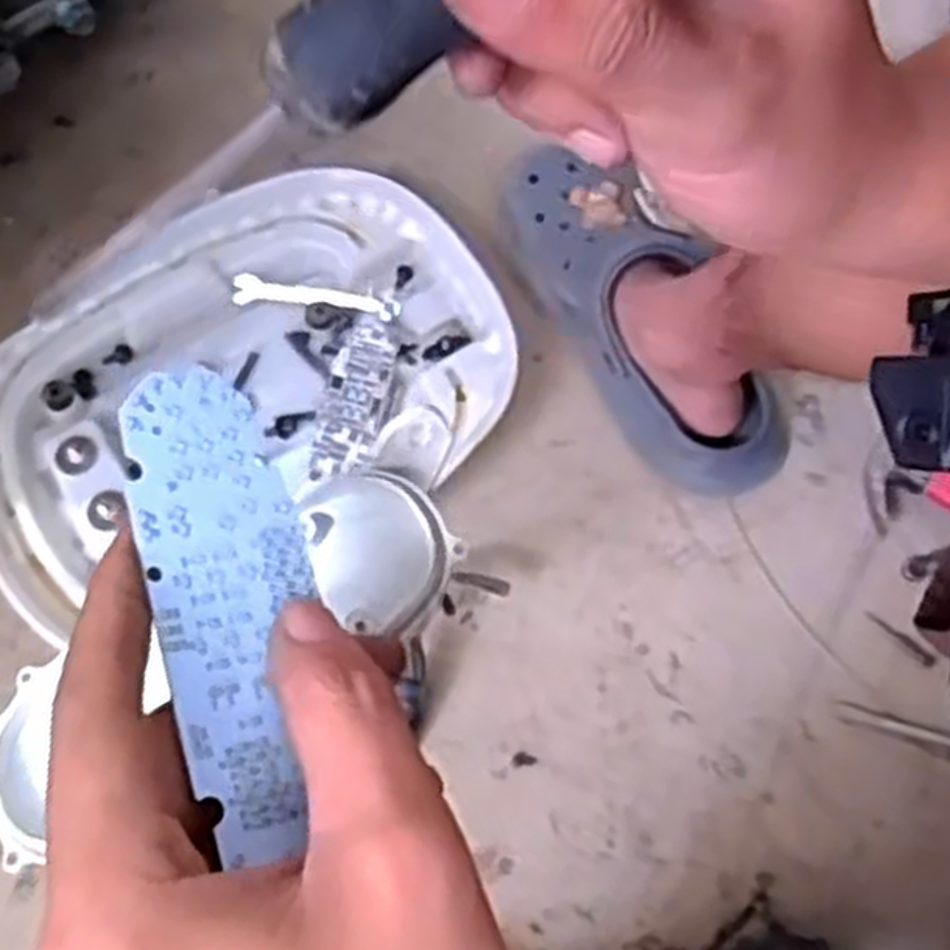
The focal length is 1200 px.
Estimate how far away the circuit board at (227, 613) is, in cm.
24.4
